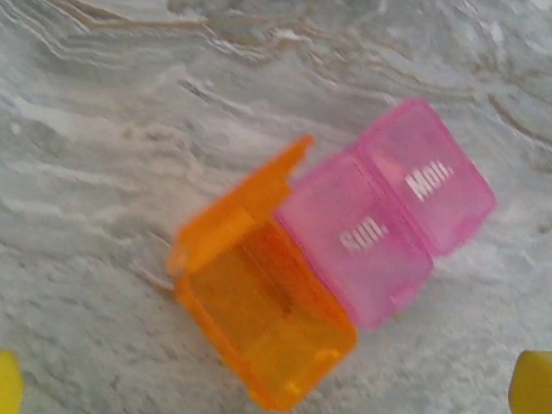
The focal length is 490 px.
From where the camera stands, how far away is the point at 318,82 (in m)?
0.155

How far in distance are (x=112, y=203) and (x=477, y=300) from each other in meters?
0.115

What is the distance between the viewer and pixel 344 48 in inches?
6.32

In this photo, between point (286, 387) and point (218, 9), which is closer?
point (286, 387)

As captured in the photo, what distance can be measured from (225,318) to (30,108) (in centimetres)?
7.4

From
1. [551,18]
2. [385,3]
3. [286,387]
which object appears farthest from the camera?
[551,18]

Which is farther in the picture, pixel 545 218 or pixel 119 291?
pixel 545 218

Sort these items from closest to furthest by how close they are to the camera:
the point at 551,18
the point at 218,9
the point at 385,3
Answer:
the point at 218,9 → the point at 385,3 → the point at 551,18

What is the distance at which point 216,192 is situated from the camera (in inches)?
5.37

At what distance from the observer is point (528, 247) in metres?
0.170

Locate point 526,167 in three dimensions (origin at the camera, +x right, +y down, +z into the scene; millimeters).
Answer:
(89, -14, 177)

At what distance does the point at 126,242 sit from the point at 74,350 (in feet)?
0.094

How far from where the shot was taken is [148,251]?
127 mm

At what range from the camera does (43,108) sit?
0.411 feet

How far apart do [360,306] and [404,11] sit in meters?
0.109

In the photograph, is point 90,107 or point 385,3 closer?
point 90,107

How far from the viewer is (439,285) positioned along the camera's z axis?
6.08 inches

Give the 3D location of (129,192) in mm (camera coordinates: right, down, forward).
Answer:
(-39, -4, 128)

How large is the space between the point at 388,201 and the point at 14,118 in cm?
9.8

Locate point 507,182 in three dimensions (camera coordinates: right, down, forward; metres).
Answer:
(0.080, -0.009, 0.172)

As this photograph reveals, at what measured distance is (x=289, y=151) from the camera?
0.145 m

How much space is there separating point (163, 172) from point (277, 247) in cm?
3.8

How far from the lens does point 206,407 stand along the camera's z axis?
0.125 meters
